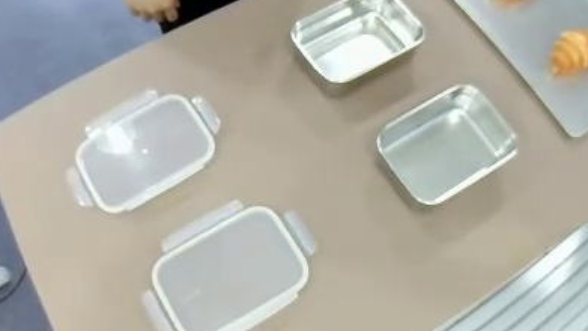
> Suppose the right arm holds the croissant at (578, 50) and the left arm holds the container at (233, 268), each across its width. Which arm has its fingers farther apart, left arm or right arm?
left arm
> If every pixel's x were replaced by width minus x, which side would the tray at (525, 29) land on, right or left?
left
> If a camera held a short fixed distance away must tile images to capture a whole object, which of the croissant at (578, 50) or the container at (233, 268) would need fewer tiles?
the croissant
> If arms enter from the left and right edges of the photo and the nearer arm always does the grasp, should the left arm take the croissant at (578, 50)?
no
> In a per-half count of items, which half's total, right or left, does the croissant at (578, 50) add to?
right
